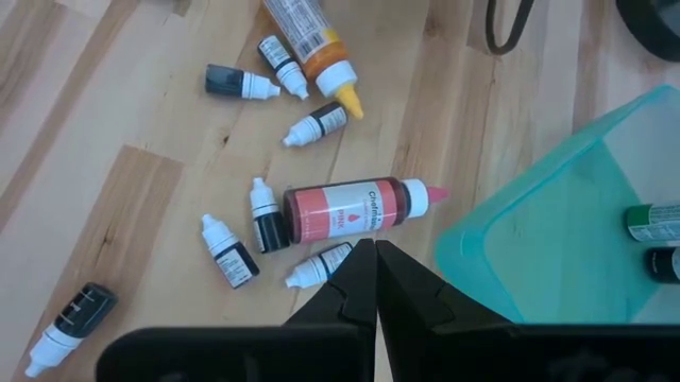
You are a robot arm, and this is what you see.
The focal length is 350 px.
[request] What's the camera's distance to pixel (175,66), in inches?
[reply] 9.2 in
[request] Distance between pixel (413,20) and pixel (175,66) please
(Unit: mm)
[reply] 201 mm
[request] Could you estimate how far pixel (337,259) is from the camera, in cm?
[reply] 22.6 cm
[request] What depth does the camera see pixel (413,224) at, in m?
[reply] 0.266 m
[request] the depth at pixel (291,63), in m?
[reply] 0.242 m
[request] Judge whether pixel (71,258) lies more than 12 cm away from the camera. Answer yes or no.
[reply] yes
